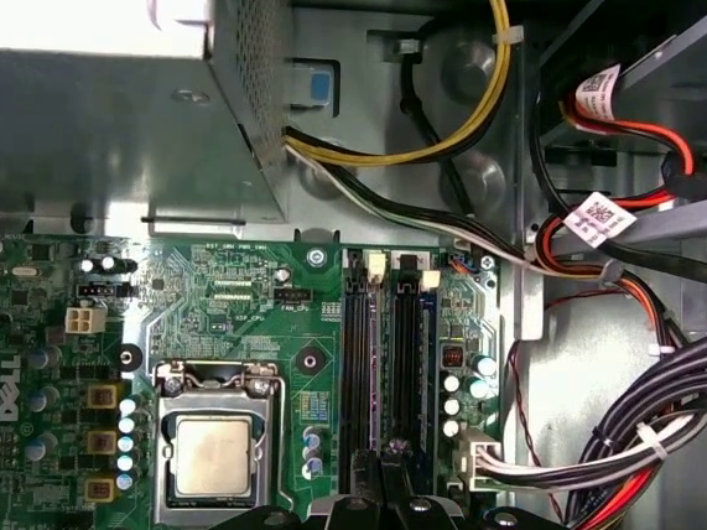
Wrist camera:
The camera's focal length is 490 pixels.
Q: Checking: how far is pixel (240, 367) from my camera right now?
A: 20.0 centimeters
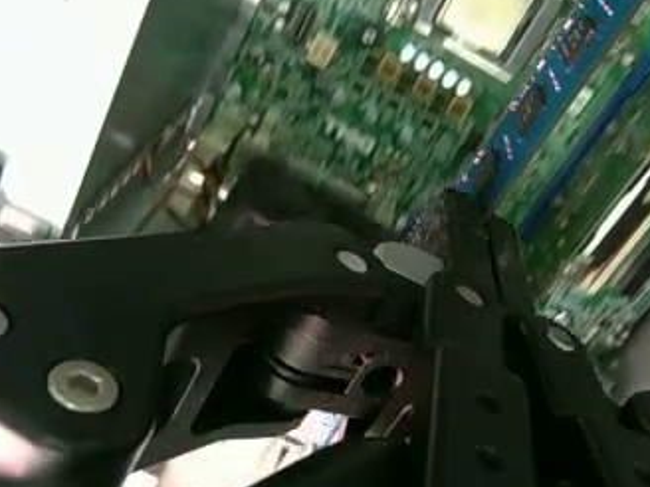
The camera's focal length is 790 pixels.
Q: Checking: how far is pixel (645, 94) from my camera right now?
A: 32.6 centimeters
